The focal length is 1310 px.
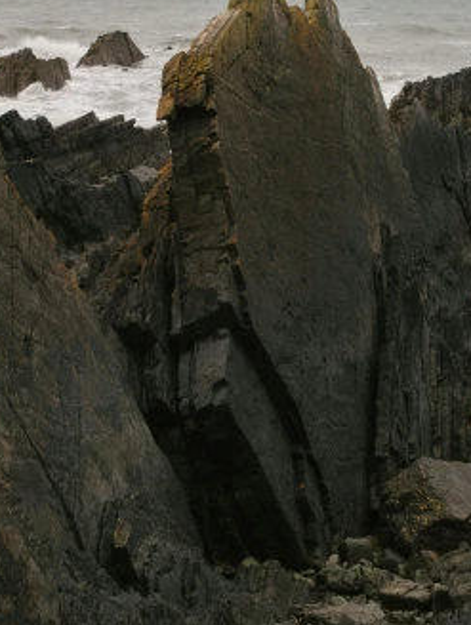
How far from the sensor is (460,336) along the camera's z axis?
1952cm

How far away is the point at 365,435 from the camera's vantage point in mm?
17575

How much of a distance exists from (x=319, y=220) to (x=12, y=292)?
227 inches

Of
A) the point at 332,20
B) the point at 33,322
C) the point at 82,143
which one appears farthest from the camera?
the point at 82,143

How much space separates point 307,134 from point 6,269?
6.06 m

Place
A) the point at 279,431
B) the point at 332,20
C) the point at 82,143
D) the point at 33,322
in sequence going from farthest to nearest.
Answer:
the point at 82,143, the point at 332,20, the point at 279,431, the point at 33,322

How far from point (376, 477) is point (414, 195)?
21.3 ft

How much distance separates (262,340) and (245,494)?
1.92 meters

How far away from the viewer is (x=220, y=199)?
16279 millimetres

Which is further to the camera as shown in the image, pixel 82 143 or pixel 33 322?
pixel 82 143

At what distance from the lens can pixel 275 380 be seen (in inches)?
644

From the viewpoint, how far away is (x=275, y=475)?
1585 centimetres

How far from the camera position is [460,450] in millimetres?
18427

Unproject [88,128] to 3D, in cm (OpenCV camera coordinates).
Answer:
(-308, -383, 2768)

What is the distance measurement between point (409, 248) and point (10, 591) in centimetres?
1107

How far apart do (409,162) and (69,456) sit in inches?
469

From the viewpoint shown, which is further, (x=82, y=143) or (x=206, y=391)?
(x=82, y=143)

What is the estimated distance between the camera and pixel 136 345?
16.0 meters

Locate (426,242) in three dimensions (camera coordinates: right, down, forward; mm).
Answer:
(3025, -1090, 21392)

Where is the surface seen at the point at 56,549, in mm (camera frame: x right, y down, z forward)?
(-1682, 2230, 12142)

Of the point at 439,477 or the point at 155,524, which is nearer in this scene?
the point at 155,524

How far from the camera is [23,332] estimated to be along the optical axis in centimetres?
1323

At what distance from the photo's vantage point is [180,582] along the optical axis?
13.4 meters
